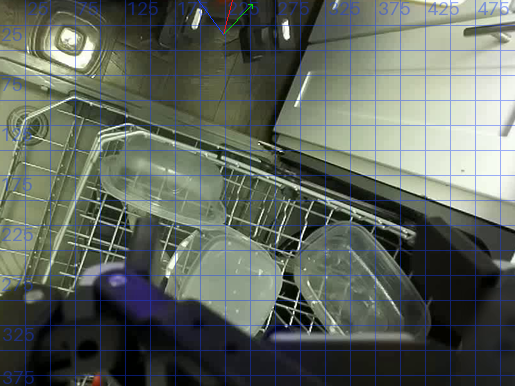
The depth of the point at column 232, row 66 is 1.132 metres.
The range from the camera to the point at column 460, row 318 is 0.141 metres.
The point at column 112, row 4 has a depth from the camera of 1.006 metres.
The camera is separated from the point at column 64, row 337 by 0.104 metres.
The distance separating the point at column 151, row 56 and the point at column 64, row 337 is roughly 1.042 metres.
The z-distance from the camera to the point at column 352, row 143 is 0.928 metres.
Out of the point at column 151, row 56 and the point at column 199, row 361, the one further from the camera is the point at column 151, row 56.
